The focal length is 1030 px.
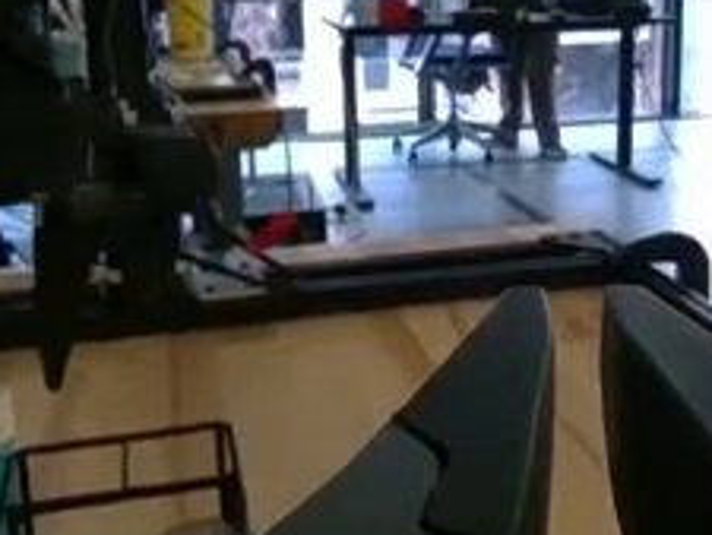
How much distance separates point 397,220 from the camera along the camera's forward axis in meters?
3.82

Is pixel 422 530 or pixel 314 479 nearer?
pixel 422 530

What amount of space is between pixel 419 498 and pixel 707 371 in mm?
30

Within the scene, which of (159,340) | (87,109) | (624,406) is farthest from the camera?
(159,340)

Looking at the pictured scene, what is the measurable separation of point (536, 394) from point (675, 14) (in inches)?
199.65

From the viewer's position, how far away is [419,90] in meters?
4.59

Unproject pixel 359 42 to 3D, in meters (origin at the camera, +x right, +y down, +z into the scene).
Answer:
(0.023, -0.985, 4.485)

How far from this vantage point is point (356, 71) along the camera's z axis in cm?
449.5

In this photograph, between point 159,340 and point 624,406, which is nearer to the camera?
point 624,406

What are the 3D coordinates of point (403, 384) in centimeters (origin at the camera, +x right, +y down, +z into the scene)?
(3.2, 7.2, 65.5)

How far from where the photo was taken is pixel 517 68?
4539mm

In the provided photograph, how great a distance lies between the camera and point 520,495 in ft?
0.22

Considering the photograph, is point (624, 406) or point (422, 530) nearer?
point (422, 530)

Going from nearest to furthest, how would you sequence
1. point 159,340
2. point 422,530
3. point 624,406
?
point 422,530, point 624,406, point 159,340

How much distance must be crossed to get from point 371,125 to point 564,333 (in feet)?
13.09

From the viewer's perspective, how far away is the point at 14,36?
38.8 cm

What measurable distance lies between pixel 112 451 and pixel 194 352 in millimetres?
134

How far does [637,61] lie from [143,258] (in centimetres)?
436.7

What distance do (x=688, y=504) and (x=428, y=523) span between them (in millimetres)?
26

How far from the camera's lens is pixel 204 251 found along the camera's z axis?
0.79m

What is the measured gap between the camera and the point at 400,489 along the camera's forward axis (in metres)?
0.07

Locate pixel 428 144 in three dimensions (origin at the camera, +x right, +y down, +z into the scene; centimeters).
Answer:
(34.9, -57.7, 477.7)

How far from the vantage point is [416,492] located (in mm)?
66
